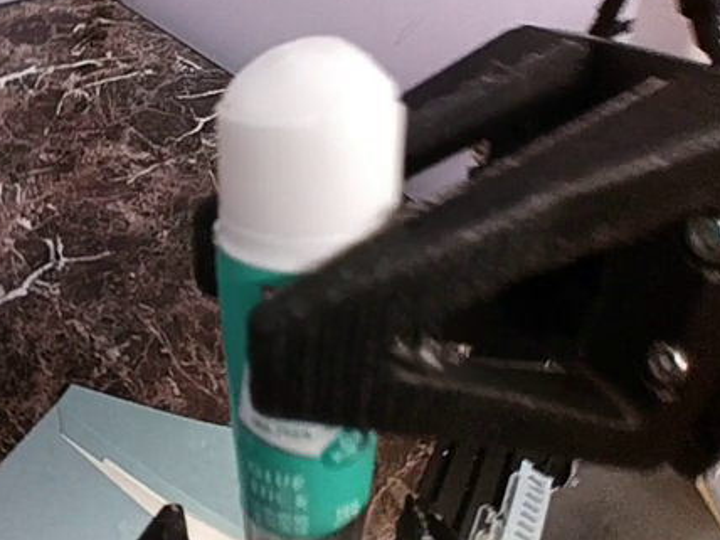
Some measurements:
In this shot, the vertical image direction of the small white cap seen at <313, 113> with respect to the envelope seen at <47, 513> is up.
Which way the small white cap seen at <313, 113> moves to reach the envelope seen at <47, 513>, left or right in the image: left.
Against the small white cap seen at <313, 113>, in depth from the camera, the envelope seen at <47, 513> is farther.
